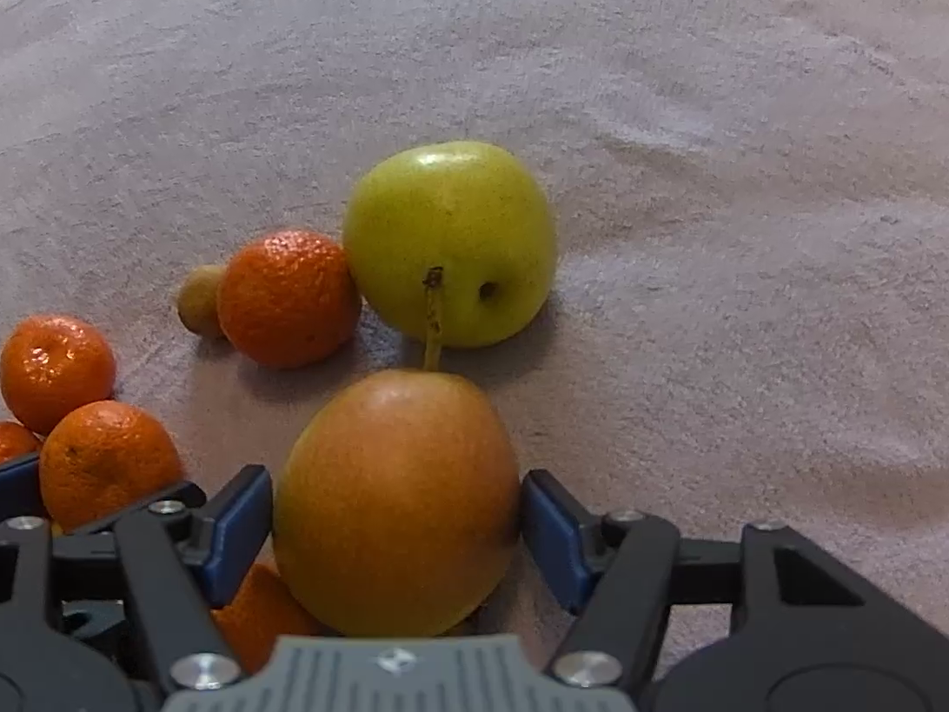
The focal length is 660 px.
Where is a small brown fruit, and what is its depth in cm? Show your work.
Location: (200, 301)
Opposite edges: (199, 336), (200, 266)
Size in pixels = √((200 - 199)² + (336 - 266)²) = 70 px
True size ≈ 2.5 cm
Depth = focal length · true size / size in pixels = 660 · 2.5 / 70 = 23.6 cm
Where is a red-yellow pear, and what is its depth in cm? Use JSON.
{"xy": [396, 509], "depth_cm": 11.7}
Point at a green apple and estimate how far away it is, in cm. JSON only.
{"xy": [451, 241], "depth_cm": 17.3}
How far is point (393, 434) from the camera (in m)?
0.124
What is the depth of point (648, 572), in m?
0.078
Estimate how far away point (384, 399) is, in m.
0.130
